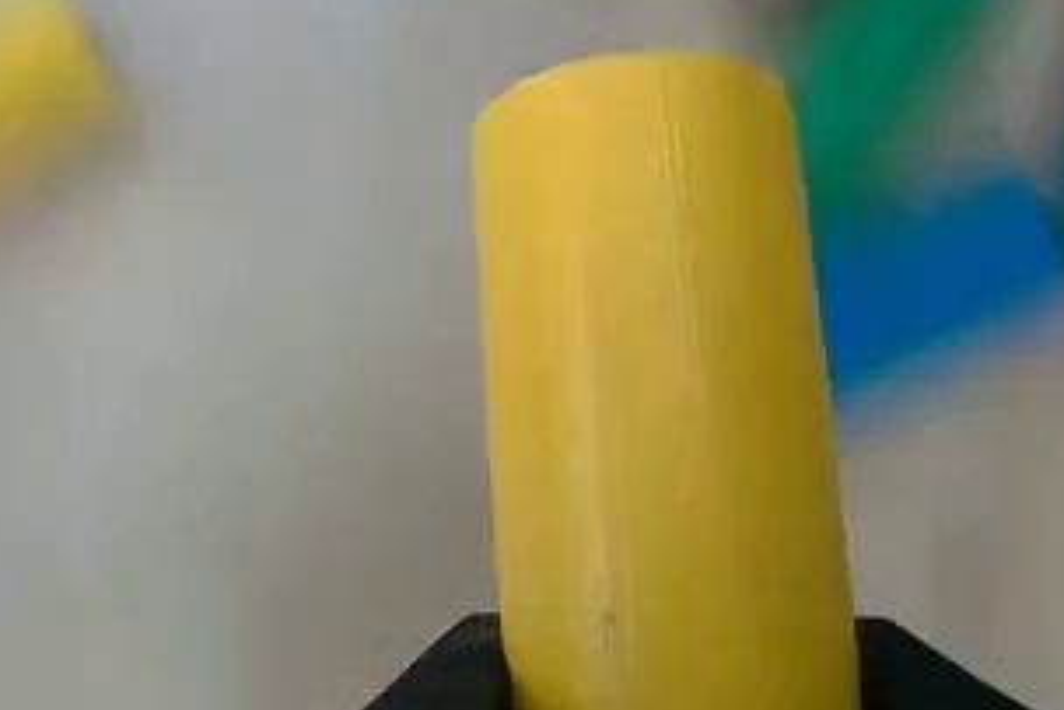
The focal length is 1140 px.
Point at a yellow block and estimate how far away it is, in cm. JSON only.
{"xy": [659, 424], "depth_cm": 8.7}
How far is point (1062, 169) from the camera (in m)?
0.243
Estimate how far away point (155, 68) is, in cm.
21.8
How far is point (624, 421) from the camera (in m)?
0.087
